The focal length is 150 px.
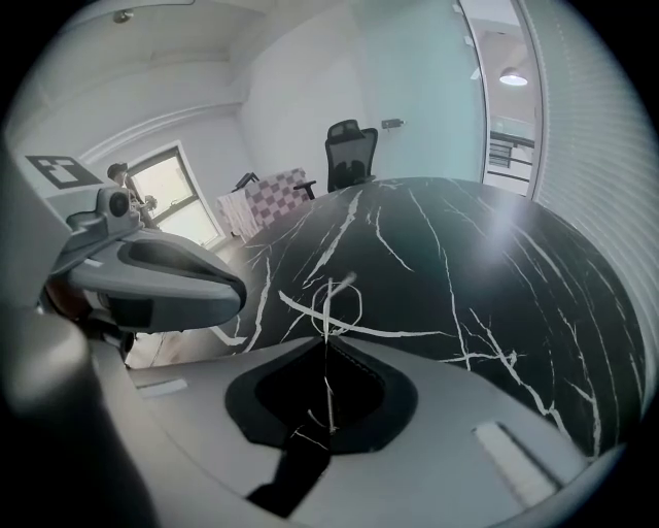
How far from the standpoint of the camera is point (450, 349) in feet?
0.31

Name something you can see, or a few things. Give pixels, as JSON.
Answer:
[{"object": "glasses", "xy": [330, 402]}]

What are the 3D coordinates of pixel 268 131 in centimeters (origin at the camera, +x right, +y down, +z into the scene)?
(-89.4, -185.1, 176.8)

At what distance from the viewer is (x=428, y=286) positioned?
145 millimetres

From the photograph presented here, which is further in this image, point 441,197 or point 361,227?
point 441,197

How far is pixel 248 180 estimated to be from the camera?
1293 mm

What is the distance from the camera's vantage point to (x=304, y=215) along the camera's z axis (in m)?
0.39

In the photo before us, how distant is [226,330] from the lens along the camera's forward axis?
15.5cm

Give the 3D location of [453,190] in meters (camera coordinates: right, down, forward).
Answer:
(0.335, -0.187, 0.331)

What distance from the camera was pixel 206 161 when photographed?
1.82 metres

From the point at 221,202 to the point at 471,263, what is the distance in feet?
6.51

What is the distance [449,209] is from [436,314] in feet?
0.81

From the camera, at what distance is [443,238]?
19.6 cm

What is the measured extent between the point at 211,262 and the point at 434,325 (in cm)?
18.3

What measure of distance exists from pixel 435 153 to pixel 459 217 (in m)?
1.41

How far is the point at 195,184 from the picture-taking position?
73.38 inches

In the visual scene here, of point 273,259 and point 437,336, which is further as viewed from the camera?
point 273,259

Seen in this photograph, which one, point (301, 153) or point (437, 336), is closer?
point (437, 336)
